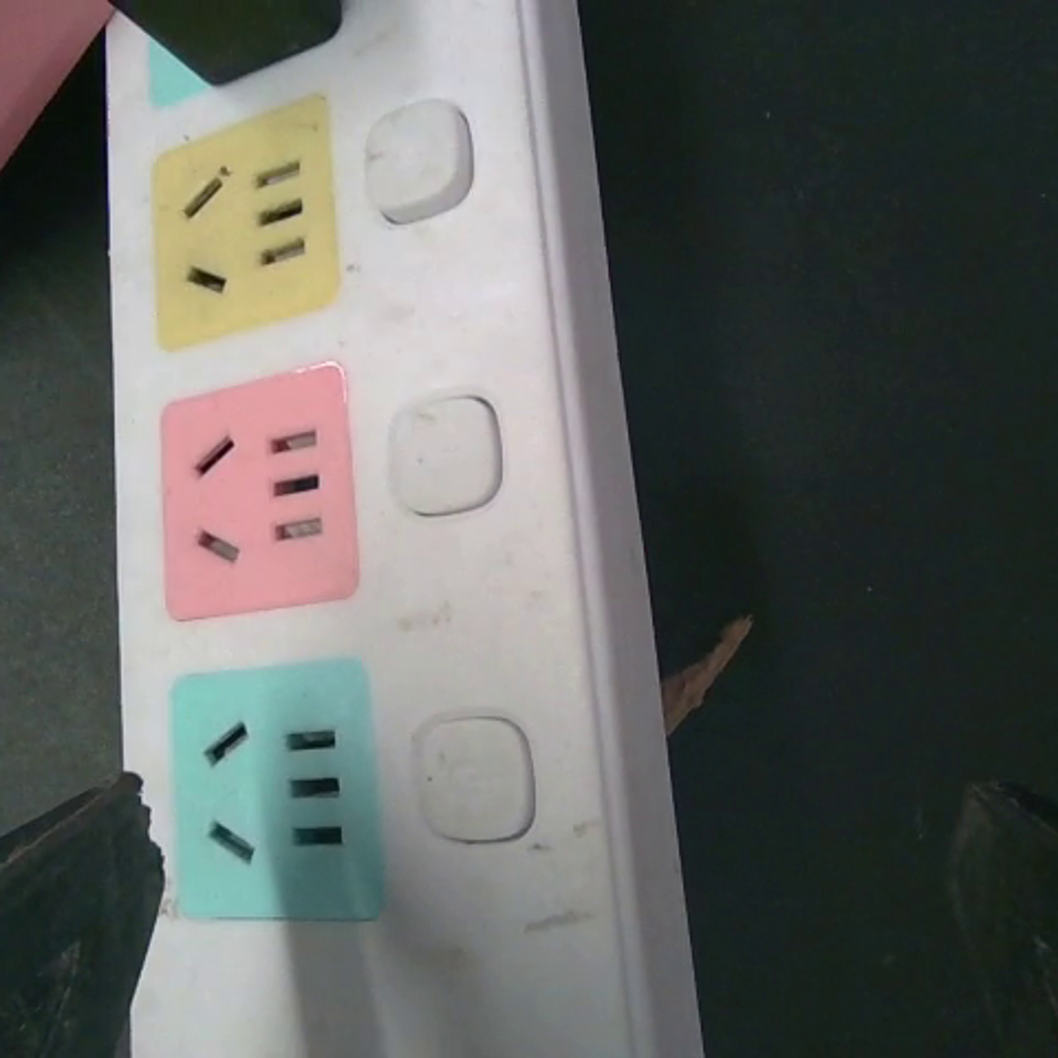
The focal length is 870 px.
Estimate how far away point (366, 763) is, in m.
0.11
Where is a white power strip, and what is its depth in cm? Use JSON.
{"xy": [494, 576], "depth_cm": 11.1}
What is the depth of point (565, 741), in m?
0.10
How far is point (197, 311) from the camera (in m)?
0.13
